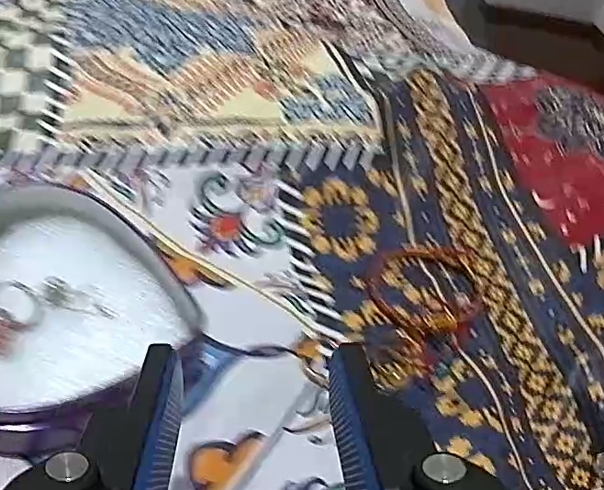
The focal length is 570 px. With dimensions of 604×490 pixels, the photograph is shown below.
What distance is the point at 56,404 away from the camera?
0.157m

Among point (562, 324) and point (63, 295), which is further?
point (562, 324)

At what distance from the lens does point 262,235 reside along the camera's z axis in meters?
0.263

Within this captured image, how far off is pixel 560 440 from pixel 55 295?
0.716 ft

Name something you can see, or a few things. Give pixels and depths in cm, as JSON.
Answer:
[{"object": "heart-shaped tin", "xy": [50, 313], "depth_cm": 18.0}]

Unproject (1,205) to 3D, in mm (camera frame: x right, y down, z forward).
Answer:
(-117, -15, 198)

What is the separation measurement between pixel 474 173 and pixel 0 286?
25.8 centimetres

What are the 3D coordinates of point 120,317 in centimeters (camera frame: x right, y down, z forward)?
(-6.3, 2.6, 19.0)

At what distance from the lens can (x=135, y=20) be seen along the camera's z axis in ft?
1.019

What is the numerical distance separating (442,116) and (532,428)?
186mm

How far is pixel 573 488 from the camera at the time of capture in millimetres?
207

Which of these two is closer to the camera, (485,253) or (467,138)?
(485,253)

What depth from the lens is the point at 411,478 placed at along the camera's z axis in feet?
0.259

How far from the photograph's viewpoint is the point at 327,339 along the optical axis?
234mm

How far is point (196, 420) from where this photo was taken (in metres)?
0.195

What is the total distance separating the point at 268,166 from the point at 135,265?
0.317 feet

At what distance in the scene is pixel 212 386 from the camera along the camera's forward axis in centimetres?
20.6
